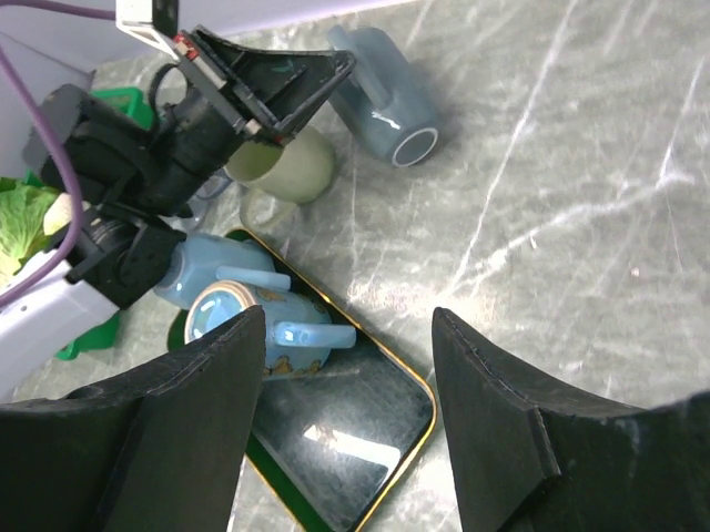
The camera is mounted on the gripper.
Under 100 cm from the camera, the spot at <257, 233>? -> yes
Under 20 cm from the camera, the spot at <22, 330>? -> no
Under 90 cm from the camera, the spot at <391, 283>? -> yes
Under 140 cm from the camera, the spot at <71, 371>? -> yes
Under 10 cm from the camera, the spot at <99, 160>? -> no
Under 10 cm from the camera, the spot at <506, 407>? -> yes
